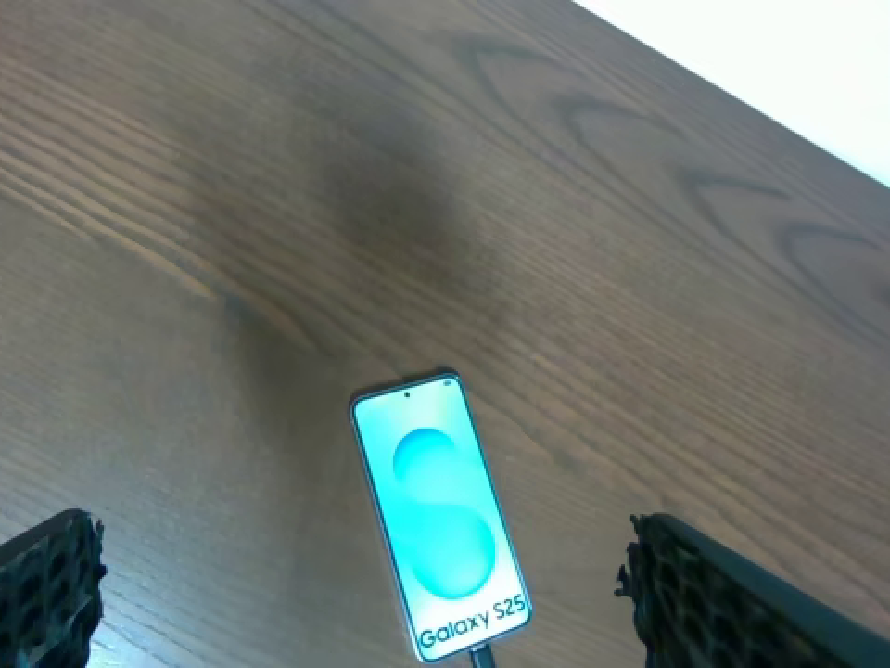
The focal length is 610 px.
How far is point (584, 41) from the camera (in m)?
0.468
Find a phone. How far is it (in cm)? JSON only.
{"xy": [455, 563], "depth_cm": 33.1}
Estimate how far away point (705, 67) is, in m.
0.487
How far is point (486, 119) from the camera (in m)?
0.425
